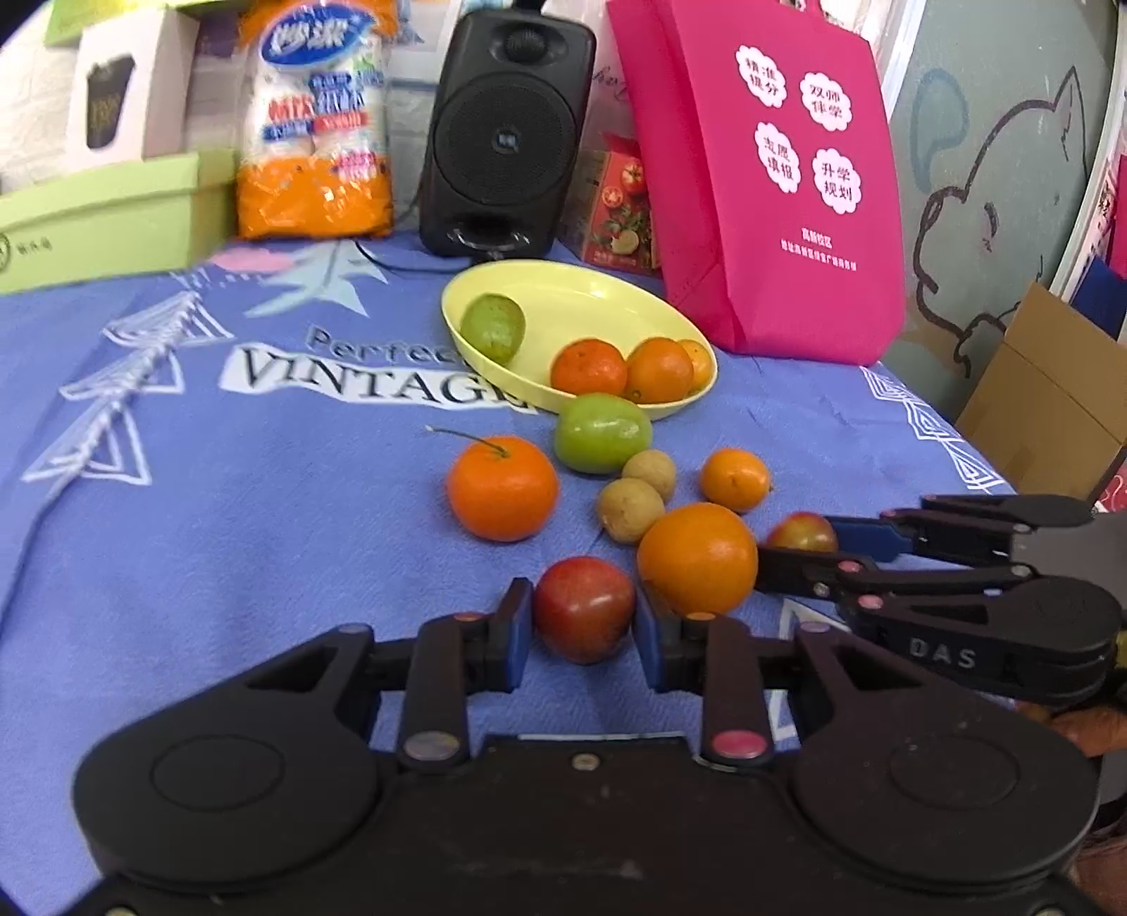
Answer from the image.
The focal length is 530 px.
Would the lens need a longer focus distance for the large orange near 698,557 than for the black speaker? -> No
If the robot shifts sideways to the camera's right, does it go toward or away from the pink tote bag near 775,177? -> Toward
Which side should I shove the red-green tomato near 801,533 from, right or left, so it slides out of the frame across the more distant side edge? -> Right
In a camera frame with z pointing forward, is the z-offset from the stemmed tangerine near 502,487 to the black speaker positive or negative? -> Positive
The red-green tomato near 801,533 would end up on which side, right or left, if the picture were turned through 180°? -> Left
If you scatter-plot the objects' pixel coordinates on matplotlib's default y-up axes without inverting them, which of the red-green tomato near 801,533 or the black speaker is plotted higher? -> The red-green tomato
